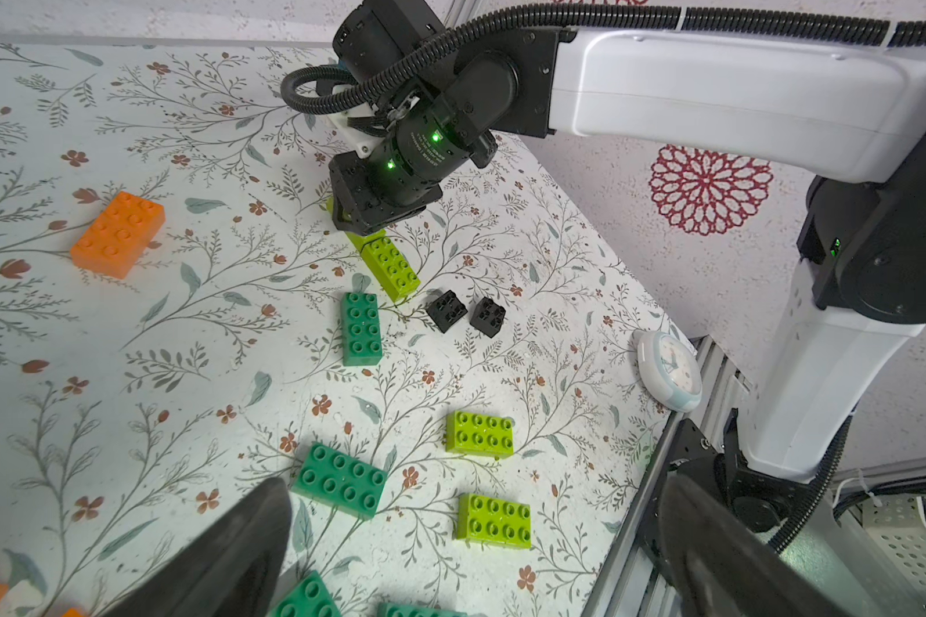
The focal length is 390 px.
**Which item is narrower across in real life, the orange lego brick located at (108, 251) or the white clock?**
orange lego brick

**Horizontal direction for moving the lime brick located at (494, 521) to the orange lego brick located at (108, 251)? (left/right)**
left

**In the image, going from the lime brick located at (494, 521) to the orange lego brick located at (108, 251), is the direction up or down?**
up

